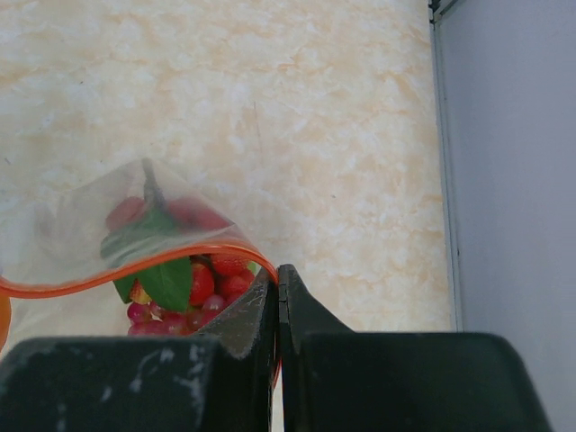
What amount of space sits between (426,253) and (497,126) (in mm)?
206

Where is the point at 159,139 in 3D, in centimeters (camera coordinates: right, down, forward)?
(-14.4, -8.9, 39.4)

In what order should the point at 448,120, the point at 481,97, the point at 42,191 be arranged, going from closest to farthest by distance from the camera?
1. the point at 42,191
2. the point at 481,97
3. the point at 448,120

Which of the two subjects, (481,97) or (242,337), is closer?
(242,337)

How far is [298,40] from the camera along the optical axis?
1.556ft

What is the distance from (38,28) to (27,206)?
0.644 feet

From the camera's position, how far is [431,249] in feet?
1.573

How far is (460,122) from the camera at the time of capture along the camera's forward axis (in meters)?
0.551

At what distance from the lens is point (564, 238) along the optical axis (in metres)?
0.394

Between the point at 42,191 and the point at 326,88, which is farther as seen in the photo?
the point at 326,88

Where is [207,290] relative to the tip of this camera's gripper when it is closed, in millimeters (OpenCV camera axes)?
(-60, 36, 129)

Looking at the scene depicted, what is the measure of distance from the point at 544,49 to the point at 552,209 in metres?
0.199

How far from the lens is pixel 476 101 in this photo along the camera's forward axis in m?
0.526

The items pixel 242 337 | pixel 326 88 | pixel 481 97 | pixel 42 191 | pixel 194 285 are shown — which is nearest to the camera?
pixel 242 337

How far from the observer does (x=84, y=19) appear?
392mm

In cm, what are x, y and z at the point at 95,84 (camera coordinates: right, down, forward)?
(-21.1, -14.8, 38.3)

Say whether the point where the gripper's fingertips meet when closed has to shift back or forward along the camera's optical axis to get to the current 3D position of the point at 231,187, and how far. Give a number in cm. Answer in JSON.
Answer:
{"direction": "forward", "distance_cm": 26.1}

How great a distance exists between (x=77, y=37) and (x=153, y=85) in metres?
0.094

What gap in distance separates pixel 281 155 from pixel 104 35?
0.792 ft

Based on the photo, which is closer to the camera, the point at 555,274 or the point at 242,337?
the point at 242,337

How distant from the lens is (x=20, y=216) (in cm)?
33.9

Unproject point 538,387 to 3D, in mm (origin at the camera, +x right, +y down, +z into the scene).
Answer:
(297, 200, 413)

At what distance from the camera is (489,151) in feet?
1.638

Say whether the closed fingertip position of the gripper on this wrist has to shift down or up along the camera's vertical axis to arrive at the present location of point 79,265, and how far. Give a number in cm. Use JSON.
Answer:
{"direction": "down", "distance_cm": 2.5}

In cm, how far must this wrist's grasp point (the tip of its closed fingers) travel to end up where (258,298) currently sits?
5.0

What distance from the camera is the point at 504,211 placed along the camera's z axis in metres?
0.470

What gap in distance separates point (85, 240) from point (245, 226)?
164 mm
